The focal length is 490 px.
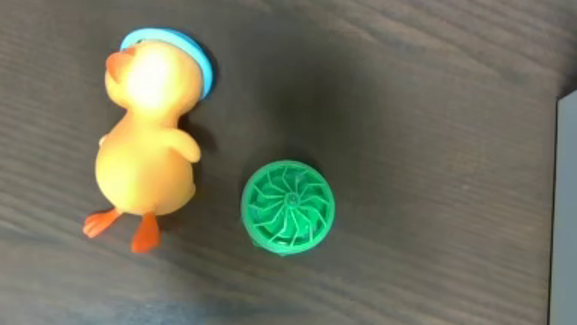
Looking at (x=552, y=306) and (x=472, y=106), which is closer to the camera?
(x=552, y=306)

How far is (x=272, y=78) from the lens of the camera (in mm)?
316

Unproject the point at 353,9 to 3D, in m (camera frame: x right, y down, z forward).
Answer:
(0.043, -0.103, 0.340)

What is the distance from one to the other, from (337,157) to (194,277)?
4.47 inches

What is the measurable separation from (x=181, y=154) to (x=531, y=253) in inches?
8.85

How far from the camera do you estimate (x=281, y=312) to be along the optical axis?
0.902 ft

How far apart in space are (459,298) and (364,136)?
0.114 meters

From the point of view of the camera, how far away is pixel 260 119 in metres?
0.307

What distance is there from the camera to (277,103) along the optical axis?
1.022ft

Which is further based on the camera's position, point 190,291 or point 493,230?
point 493,230

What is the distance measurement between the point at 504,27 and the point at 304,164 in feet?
0.618

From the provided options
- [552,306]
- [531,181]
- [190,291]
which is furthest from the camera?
[531,181]

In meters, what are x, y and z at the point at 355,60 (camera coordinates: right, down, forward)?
(0.043, -0.066, 0.329)

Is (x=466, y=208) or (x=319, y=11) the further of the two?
(x=319, y=11)

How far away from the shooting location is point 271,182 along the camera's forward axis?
0.268 m

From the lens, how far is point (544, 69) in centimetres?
35.2

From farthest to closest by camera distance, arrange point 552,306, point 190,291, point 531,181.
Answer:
point 531,181 → point 552,306 → point 190,291

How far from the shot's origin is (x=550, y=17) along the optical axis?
0.365 meters

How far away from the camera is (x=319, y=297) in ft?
0.923

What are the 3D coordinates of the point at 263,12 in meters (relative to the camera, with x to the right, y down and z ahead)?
(-0.017, -0.099, 0.328)

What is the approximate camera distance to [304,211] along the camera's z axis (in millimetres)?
264

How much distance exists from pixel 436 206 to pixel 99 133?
0.211m

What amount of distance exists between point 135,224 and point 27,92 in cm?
10.5
